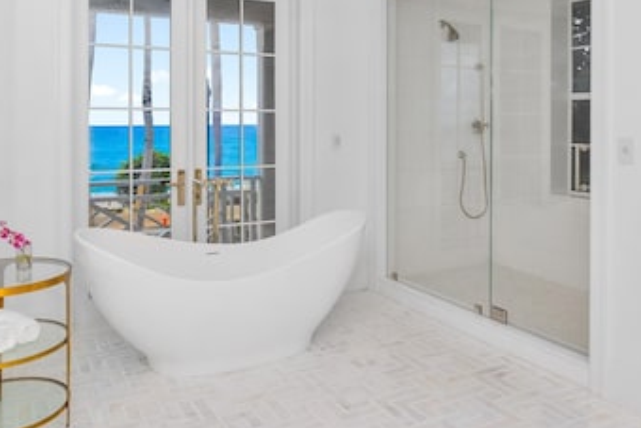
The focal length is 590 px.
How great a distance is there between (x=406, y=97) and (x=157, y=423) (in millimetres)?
2493

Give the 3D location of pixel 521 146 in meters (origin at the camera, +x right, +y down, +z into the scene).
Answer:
(1.04, -0.36, 3.07)

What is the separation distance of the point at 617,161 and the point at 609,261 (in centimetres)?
43

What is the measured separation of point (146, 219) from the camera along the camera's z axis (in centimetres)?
363

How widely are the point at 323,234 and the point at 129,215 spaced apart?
1.18 m

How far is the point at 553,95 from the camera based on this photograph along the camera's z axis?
2.85m

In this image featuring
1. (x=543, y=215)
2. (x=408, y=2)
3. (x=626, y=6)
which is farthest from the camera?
(x=408, y=2)

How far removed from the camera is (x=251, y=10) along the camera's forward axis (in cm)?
379

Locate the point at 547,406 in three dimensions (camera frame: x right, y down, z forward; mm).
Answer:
(941, 783, 2602)

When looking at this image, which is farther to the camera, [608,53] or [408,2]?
[408,2]

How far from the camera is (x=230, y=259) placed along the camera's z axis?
3416 millimetres

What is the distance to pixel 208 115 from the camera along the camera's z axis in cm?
372

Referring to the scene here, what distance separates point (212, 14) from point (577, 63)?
2194 millimetres

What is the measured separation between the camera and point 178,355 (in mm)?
2782

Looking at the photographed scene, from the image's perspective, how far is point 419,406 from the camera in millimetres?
2588

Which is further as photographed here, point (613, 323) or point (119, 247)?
point (119, 247)

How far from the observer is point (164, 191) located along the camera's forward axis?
3.67m

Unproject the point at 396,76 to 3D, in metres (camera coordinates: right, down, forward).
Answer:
(0.52, -0.95, 3.99)

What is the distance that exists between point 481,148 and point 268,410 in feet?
5.88

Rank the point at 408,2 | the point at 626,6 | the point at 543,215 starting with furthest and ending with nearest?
the point at 408,2
the point at 543,215
the point at 626,6

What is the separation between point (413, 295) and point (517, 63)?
1.60 metres

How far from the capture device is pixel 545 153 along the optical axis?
2944mm

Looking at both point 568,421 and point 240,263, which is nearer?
point 568,421
